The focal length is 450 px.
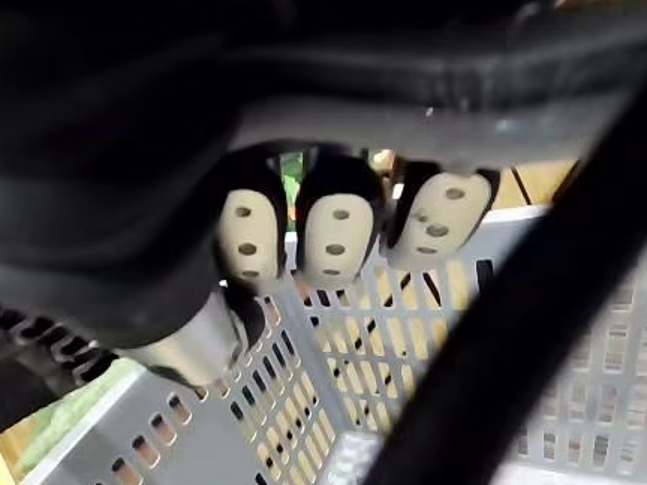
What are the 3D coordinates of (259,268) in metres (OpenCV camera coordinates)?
(-0.015, 0.006, 0.106)

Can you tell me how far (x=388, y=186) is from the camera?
10.8cm

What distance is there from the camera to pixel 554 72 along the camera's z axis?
0.062m

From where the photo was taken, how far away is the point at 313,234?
0.101 meters

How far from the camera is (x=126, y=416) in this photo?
0.213m

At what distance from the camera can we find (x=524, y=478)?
0.345 metres

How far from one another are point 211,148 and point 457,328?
0.147 feet

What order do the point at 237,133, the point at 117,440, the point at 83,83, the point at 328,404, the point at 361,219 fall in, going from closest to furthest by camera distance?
1. the point at 83,83
2. the point at 237,133
3. the point at 361,219
4. the point at 117,440
5. the point at 328,404

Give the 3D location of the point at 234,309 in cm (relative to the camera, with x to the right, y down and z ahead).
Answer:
(-2.2, 1.7, 11.2)

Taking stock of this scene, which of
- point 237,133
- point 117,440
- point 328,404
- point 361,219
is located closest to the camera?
point 237,133

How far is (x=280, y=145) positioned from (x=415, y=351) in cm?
25.5

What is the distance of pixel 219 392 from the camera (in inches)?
10.59

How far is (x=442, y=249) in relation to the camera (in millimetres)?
107

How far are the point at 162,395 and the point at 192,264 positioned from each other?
18.8 centimetres

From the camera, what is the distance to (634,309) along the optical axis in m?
0.262

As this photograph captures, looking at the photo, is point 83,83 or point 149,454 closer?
point 83,83

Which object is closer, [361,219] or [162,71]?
[162,71]

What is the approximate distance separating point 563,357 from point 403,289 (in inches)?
9.74

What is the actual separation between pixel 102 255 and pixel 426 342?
0.274 m

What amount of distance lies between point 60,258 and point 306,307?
0.274 metres

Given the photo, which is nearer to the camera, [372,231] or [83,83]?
[83,83]

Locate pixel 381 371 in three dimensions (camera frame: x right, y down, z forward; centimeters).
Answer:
(4.1, 9.3, 32.6)

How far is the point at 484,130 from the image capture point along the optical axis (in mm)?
67
